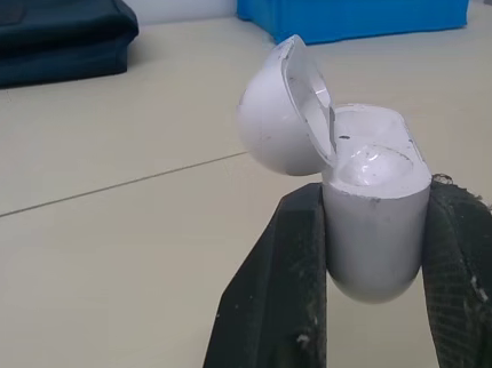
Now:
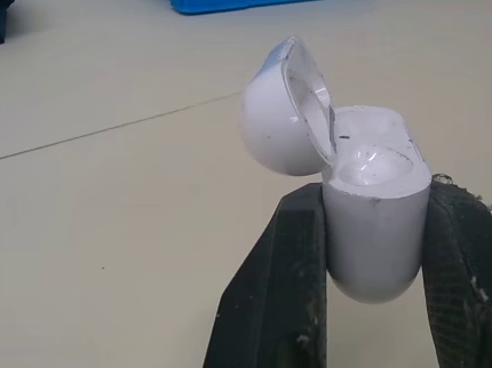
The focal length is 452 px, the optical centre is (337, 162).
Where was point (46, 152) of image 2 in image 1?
[166, 175]
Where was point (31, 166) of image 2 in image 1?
[154, 188]
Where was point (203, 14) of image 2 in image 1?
hidden
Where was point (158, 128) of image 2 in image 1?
hidden
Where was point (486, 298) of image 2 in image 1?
on the gripper
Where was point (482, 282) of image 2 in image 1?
on the gripper
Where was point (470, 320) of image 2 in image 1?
on the gripper
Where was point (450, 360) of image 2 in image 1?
on the gripper
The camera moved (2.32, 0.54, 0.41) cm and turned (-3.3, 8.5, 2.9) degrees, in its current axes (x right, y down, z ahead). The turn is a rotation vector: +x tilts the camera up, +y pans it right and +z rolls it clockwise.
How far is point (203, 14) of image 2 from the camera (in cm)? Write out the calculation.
Same point in image 1: hidden, so can't triangulate
Depth by eye ≈ 54.3 cm
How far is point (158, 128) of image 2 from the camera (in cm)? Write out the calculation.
Same point in image 1: hidden, so can't triangulate
Depth by eye ≈ 30.3 cm
